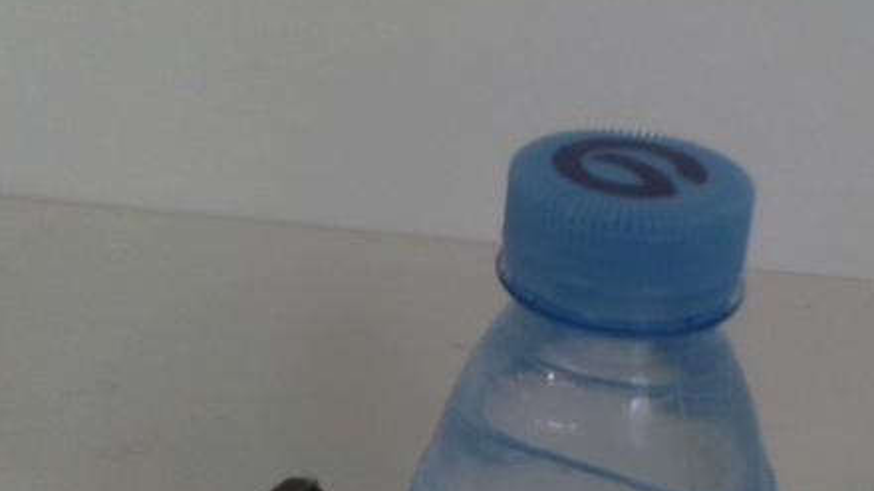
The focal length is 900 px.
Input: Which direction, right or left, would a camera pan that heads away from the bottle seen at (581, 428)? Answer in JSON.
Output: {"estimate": "left"}
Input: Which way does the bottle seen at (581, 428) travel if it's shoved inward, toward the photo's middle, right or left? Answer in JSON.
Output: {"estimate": "left"}
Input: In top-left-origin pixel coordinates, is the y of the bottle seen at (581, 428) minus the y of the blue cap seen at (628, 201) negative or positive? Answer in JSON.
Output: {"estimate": "positive"}
